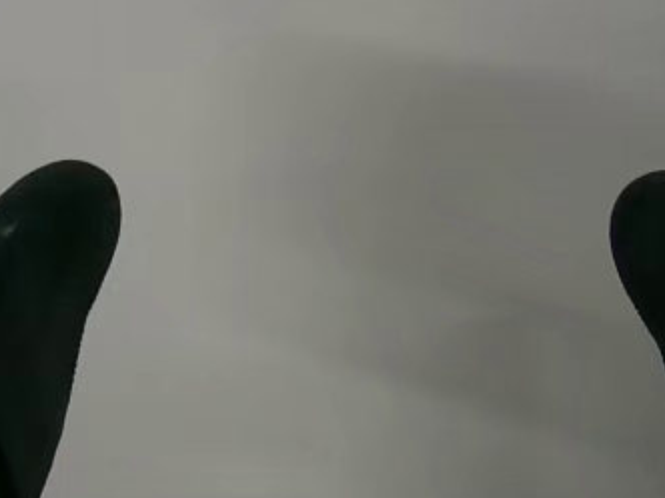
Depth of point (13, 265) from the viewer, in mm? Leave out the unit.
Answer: 72
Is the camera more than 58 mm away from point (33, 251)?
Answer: Yes
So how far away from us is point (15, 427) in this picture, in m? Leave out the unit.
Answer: 0.072
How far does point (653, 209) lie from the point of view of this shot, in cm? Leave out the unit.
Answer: 9.6
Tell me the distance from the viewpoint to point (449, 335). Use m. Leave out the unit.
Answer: 0.117
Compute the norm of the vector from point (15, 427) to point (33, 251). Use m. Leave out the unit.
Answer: 0.017
